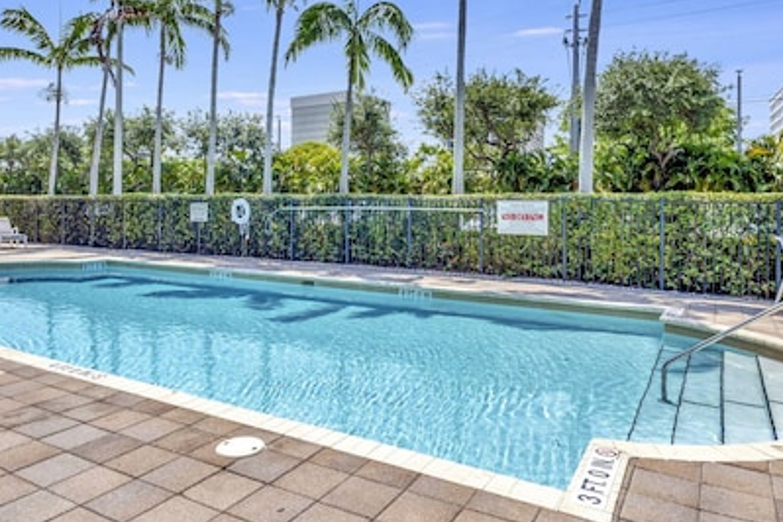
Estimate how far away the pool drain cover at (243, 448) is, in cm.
364.1
